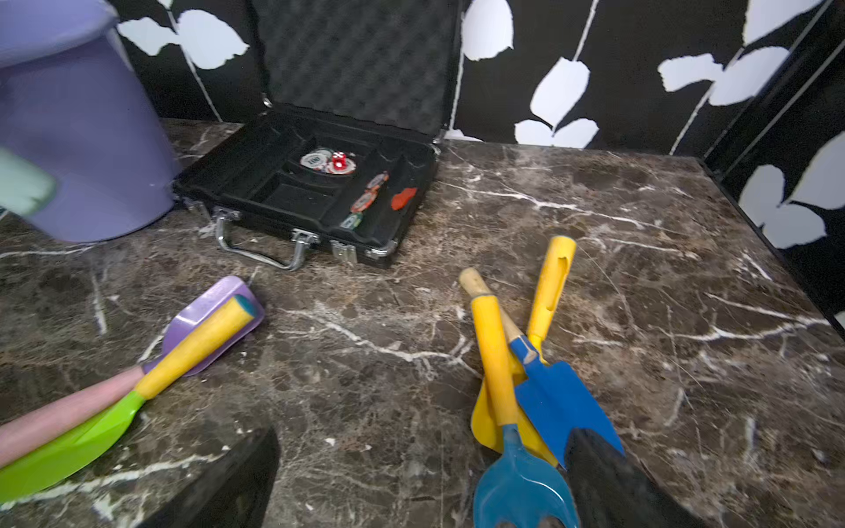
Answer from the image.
Prompt: In pixel coordinates where y counts downward from the top row, which of the yellow trowel at (550, 273) or the blue trowel at (558, 403) has the smaller y value?
[1] the blue trowel [2] the yellow trowel
Response: [2] the yellow trowel

Prompt: With zero at the image's left edge, would a horizontal ruler reading at the green scoop at (67, 447) exceed one at the yellow trowel at (550, 273)?
[1] yes [2] no
Response: [2] no

Prompt: If you extend the line from the rake at (522, 494) through the green scoop at (67, 447) beyond the green scoop at (67, 447), does it keep heading right or left horizontally?
[1] left [2] right
Response: [1] left

